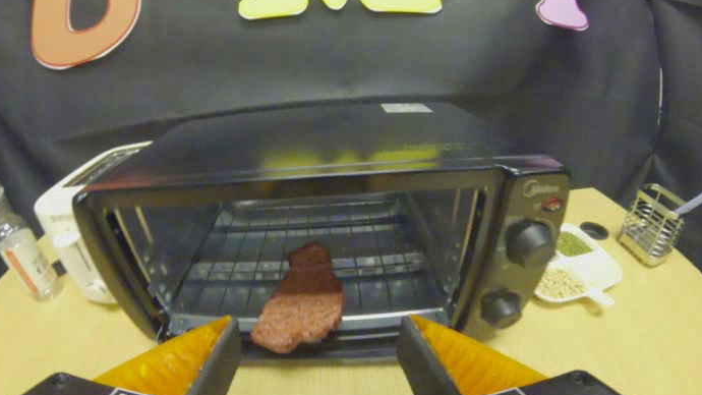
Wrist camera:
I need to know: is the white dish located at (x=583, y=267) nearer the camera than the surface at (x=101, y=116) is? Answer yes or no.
yes
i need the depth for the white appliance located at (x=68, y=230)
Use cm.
22.8 cm
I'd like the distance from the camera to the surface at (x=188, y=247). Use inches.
11.4 in
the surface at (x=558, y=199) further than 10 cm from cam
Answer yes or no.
yes
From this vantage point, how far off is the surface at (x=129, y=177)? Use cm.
17.9 cm
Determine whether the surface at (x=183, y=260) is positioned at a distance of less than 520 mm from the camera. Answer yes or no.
yes
